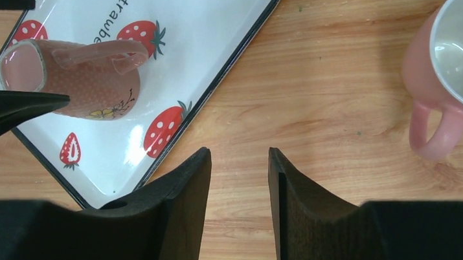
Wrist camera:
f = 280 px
Which way should the camera turn, left or right, for the mug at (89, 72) to leave the frame before whatever is at the centre of the current view does? Right
To grab the mug, should the gripper head right or left in the camera's view? Left
